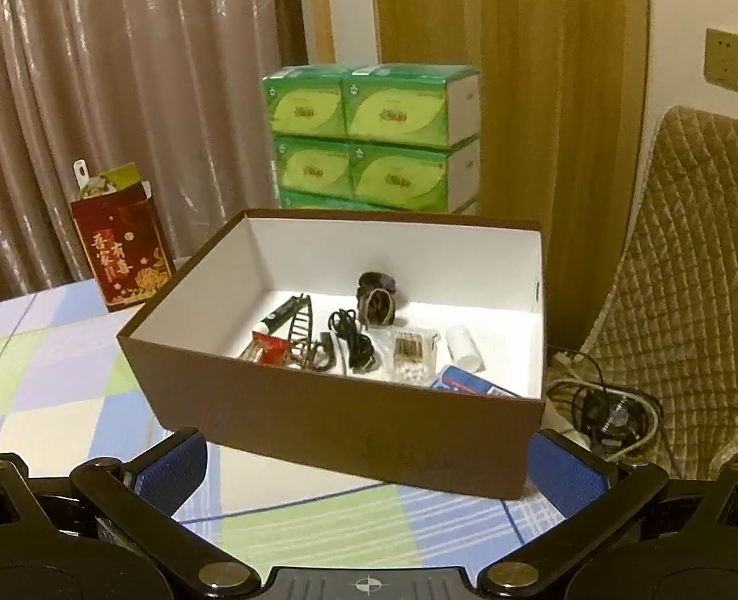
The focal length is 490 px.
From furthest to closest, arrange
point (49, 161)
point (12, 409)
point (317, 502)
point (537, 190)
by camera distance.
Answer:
1. point (49, 161)
2. point (537, 190)
3. point (12, 409)
4. point (317, 502)

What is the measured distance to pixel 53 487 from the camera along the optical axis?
73mm

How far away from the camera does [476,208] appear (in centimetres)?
61.7

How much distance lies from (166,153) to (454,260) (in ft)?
4.035

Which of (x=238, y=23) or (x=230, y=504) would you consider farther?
(x=238, y=23)

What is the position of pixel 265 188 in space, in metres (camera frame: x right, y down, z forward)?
(-0.329, -0.358, 1.532)

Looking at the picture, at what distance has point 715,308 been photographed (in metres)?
0.621

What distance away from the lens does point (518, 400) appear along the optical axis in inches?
11.24

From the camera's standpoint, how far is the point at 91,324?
599mm

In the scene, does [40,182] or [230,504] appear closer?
[230,504]

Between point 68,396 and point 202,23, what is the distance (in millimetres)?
1169

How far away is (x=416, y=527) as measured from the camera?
0.344m

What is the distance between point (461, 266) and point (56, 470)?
476 mm

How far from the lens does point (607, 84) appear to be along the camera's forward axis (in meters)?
0.728

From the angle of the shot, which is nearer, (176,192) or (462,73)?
(462,73)

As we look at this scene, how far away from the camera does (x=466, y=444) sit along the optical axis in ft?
1.058

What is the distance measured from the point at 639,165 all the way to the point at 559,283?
291 millimetres

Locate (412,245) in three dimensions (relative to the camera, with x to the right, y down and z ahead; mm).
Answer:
(46, -58, 524)

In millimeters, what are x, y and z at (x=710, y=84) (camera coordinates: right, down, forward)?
(547, -351, 597)

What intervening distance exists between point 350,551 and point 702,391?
641 millimetres

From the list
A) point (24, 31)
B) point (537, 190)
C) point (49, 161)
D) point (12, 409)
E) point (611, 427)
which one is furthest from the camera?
point (49, 161)

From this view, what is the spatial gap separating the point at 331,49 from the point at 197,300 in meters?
0.672

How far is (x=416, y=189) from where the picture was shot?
1.821ft
